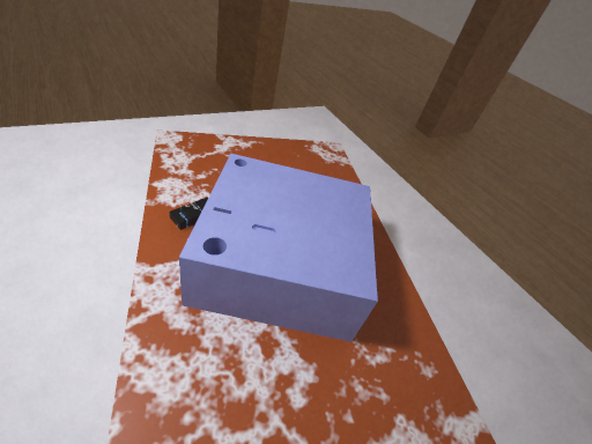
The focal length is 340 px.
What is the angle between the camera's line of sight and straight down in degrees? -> 47
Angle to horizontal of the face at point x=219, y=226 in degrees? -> 0
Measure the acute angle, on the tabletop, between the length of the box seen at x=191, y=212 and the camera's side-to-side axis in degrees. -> 44
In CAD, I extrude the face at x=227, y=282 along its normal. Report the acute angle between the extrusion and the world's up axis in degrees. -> 90
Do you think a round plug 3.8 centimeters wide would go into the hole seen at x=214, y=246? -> no
